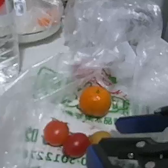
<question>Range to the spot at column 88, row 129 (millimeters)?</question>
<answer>Approximately 239 mm</answer>
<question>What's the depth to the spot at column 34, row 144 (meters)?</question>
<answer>Approximately 0.210 m</answer>
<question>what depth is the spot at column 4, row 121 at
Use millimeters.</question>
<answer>Approximately 184 mm</answer>
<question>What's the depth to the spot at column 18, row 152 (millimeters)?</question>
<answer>Approximately 192 mm</answer>
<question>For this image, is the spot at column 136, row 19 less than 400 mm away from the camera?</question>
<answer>Yes</answer>
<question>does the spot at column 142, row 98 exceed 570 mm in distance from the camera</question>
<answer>No</answer>
